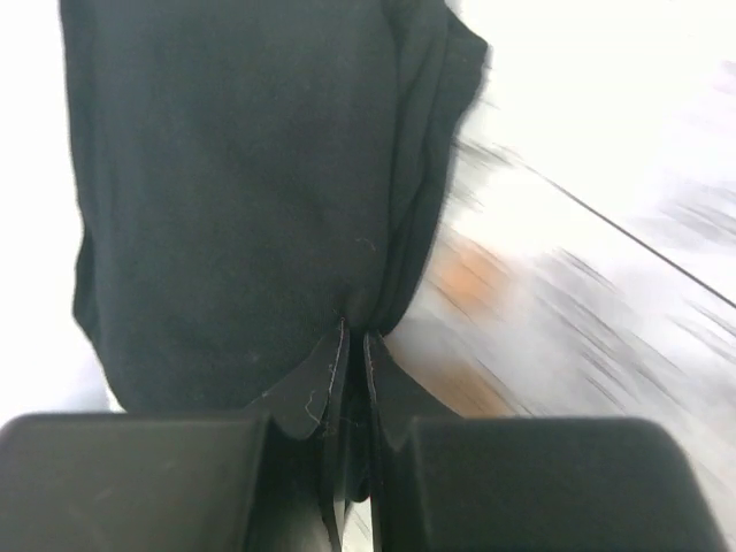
(1) The black cloth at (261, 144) sideways from the fingers: how far? (in cm) Return JSON. Use signs: + is left.
Solution: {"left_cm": 3}
(2) How far forward is the black cloth, measured from the fingertips along where the gripper points? (in cm) Return JSON.
Solution: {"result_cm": 5}
